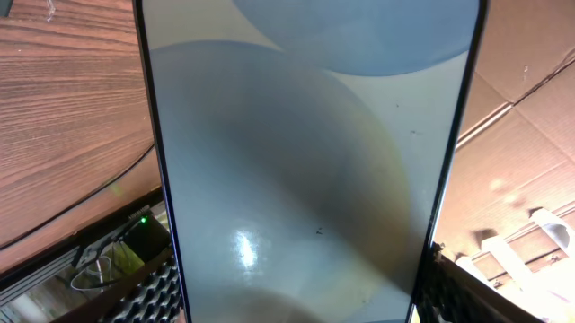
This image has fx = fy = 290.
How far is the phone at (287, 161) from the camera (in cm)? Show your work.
Physical size ≈ 7.5 cm
Endpoints: (159, 161), (450, 161)
Size in pixels = 450 - 159 = 291 px
Distance from the camera = focal length · physical size / size in pixels = 290 · 7.5 / 291 = 7.5 cm
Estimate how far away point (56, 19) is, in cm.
17.2
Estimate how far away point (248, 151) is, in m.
0.07
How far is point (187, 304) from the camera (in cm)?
9.4
